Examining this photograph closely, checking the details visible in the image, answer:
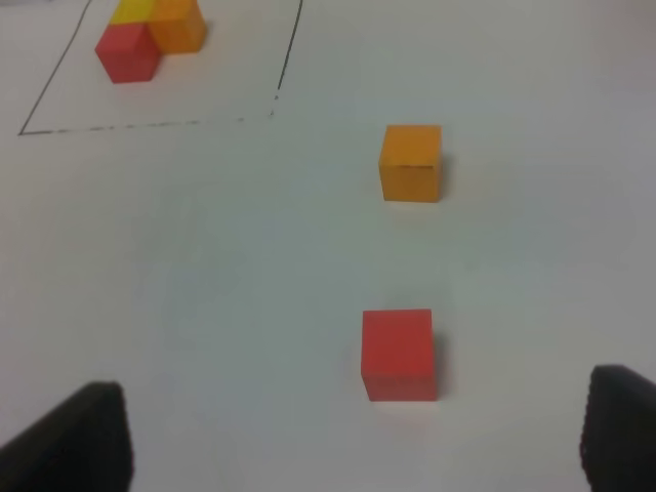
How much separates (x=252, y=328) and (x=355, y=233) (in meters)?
0.104

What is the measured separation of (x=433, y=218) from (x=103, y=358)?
25.3 centimetres

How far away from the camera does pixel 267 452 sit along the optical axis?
1.201 ft

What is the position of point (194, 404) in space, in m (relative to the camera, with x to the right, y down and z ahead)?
(-0.084, 0.098, 0.395)

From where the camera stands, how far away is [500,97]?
1.703 ft

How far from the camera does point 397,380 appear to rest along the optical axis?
1.141ft

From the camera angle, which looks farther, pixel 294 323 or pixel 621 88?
pixel 621 88

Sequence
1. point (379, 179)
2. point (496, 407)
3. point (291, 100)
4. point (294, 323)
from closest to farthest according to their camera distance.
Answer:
point (496, 407) < point (294, 323) < point (379, 179) < point (291, 100)

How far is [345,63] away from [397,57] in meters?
0.048

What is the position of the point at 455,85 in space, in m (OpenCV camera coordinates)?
(0.113, -0.143, 0.540)

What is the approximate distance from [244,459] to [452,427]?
12.3 centimetres

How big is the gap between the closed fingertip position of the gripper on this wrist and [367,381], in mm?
238

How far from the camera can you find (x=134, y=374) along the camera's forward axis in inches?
16.38

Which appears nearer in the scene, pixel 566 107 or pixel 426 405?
pixel 426 405

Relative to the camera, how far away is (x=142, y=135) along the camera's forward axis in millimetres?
573

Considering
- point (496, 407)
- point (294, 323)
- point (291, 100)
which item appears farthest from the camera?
point (291, 100)

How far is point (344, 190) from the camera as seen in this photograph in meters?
0.486

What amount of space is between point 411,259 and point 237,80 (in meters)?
0.280

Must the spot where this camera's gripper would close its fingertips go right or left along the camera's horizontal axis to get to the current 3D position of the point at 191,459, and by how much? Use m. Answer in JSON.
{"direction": "left", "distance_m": 0.085}

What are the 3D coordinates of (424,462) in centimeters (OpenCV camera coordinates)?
(5.5, 11.8, 34.5)

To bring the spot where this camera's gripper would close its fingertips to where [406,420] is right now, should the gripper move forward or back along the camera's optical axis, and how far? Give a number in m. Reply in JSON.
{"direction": "forward", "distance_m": 0.243}

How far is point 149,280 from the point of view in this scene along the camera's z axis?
465 mm

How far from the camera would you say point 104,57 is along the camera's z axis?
1.952 ft

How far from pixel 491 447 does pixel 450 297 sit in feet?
0.333

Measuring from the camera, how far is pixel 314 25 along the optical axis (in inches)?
25.04

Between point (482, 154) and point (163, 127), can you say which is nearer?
point (482, 154)

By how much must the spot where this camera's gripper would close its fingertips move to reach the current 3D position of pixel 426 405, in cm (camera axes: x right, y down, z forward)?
(5.5, 6.1, 24.6)
